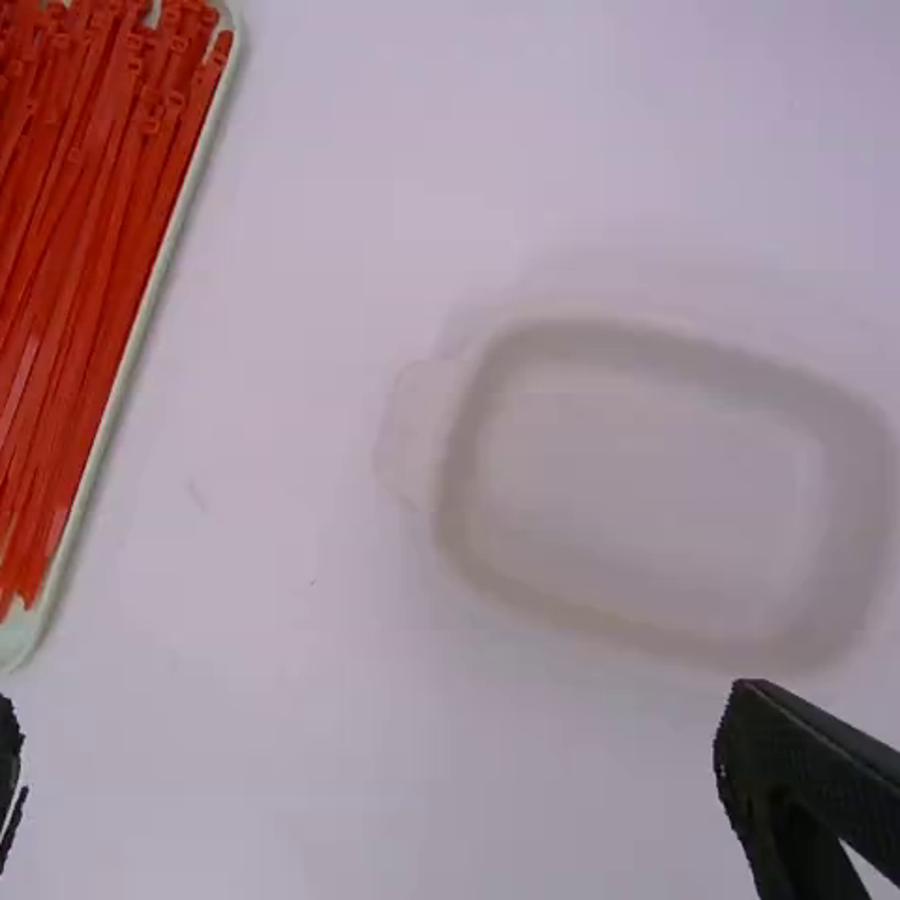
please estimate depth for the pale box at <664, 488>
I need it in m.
0.337 m.
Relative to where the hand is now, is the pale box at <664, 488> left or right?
Right.
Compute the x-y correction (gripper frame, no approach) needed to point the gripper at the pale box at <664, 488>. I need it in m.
Right 0.135 m / down 0.087 m.
